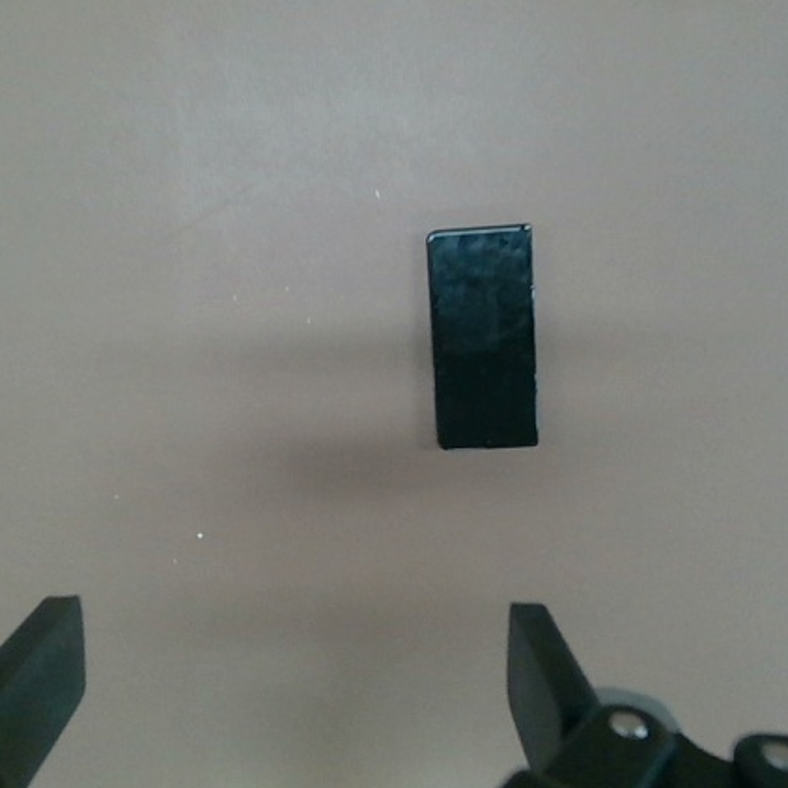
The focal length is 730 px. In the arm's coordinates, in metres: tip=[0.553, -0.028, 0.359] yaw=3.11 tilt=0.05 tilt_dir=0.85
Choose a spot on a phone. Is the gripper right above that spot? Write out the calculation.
Phone: at (480, 267)
Going straight down, the gripper lands at: (345, 362)
Error right in the picture ≈ 0.095 m
Error up in the picture ≈ 0.066 m
Picture right, in the arm's axes = (cos(yaw), sin(yaw)) = (cos(3.11), sin(3.11)) = (-1.000, 0.032)
Picture up, in the arm's axes = (-sin(yaw), cos(yaw)) = (-0.032, -1.000)
Move = error right × picture right + error up × picture up = 0.095 × (-1.000, 0.032) + 0.066 × (-0.032, -1.000) = (-0.097, -0.063) m
New position = tip + move = (0.553, -0.028) + (-0.097, -0.063) = (0.456, -0.091) m
Distance to move = √((-0.097)² + (-0.063)²) = 0.116 m
Lined up (within 0.02 m)? 0.116 ≥ 0.02, so no
